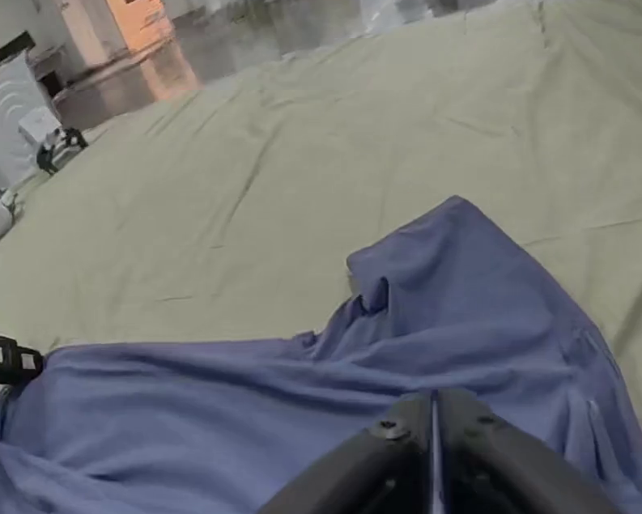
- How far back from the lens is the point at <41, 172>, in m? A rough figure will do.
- ~1.25m
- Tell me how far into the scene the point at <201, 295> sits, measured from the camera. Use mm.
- ~478mm
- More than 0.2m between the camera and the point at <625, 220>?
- yes
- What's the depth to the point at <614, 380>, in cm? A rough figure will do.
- ~23cm
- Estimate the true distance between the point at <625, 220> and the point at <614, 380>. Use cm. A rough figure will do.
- ~16cm
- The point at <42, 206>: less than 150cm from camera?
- yes
